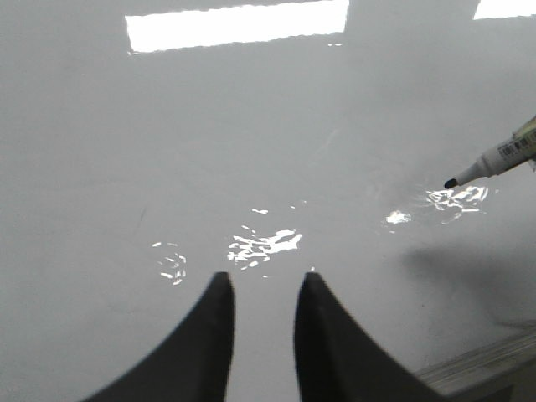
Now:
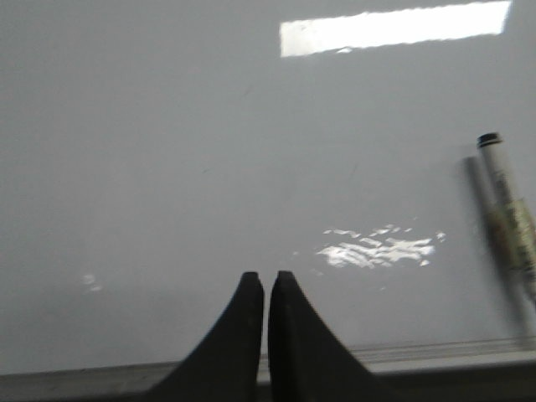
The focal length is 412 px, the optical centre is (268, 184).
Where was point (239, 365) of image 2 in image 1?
on the gripper
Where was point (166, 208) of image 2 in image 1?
out of view
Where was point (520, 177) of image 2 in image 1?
[328, 207]
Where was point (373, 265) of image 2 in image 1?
hidden
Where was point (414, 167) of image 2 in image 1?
[210, 208]
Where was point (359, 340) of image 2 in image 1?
out of view
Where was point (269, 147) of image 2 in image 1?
[2, 202]
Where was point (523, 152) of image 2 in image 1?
[328, 178]
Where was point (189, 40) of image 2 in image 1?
out of view
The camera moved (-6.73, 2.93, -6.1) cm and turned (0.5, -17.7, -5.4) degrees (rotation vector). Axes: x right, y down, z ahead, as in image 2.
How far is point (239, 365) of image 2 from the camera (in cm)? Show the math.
Match in image 1: it moves with the camera, so can't triangulate
Estimated depth: about 7.0 cm
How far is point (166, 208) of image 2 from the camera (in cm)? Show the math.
Match in image 1: out of view, so can't triangulate
Estimated depth: about 30.3 cm
